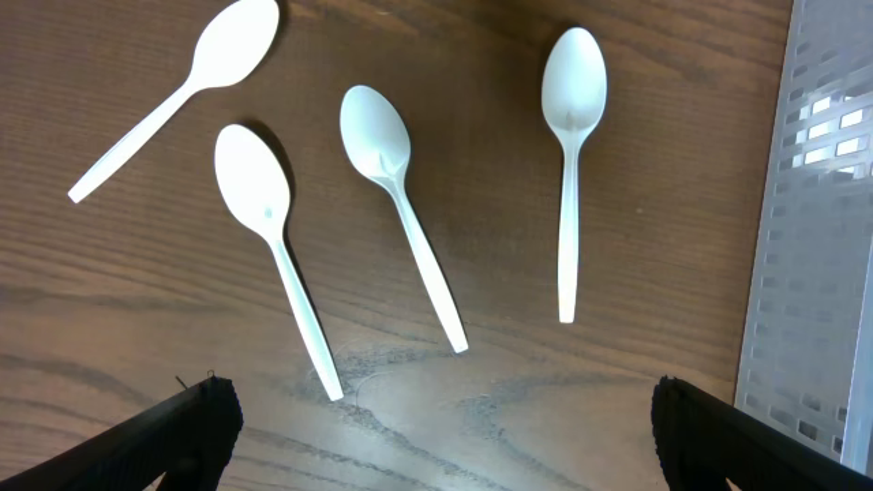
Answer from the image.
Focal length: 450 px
Q1. In an upside-down mirrored copy of this picture, flipped only top to bottom, which half holds the white handle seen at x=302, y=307: right or left?
A1. left

Q2. Is the pixel column number of the white handle lower than that of the image's centre column?
A2. yes

